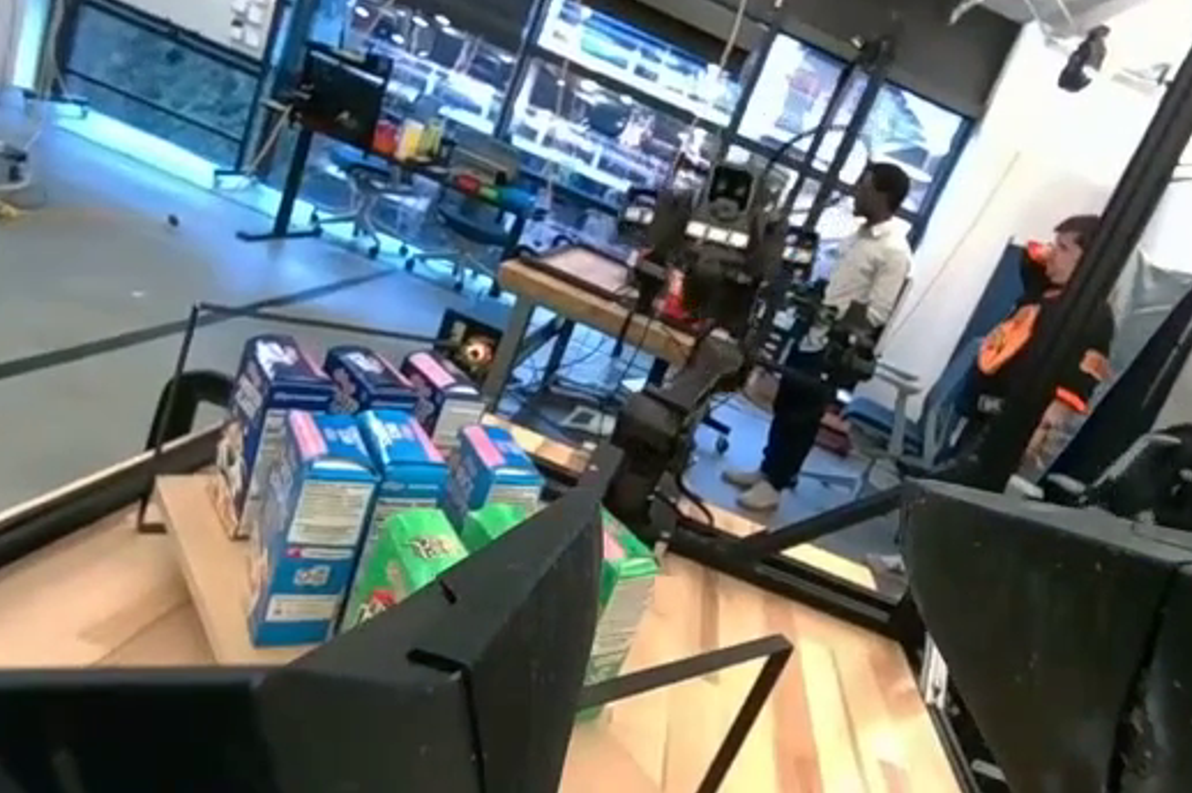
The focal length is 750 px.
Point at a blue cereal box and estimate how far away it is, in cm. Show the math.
Pixel: (321, 478)
Edges: (279, 647), (340, 415)
Apparent span = sqrt((340 - 279)^2 + (647 - 415)^2) = 240 px
True span ≈ 14.6 cm
Distance = focal length * true span / apparent span = 750 * 14.6 / 240 = 45.6 cm
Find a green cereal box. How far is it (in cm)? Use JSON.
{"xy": [420, 547], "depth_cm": 37.9}
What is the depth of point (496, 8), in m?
4.172
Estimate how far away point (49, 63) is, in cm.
437.6
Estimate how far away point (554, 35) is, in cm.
417.9
